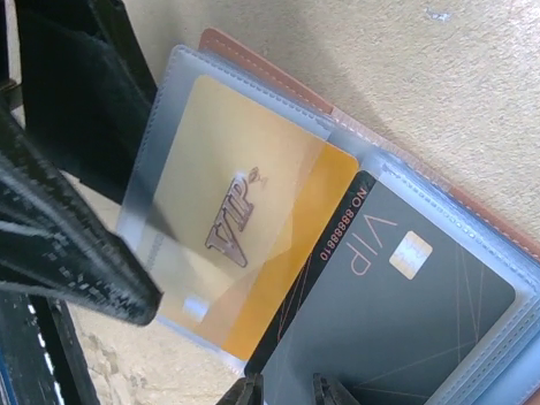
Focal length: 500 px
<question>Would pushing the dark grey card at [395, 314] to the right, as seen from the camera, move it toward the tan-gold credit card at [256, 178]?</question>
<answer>no</answer>
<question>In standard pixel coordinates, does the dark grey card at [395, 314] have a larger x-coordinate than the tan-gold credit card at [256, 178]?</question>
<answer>yes</answer>
